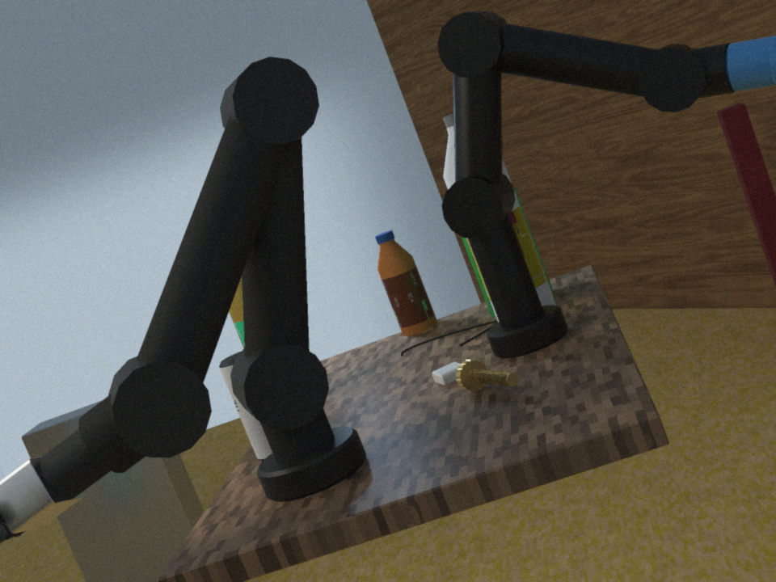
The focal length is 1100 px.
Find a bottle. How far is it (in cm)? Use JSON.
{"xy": [404, 286], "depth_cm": 177.8}
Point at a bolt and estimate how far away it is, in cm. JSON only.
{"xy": [479, 376], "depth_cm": 128.1}
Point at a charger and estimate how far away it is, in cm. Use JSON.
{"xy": [445, 373], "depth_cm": 139.1}
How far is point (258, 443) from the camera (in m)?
1.357
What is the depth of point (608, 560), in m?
2.915
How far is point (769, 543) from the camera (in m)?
2.681
